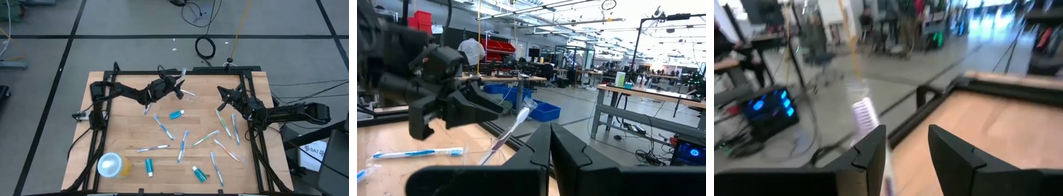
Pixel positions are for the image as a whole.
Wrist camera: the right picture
[INFO] the white toothbrush at pixel (865, 115) approach depth from the jaw tips: 1.9 centimeters
[INFO] the white toothbrush at pixel (865, 115) left-right relation to gripper: left
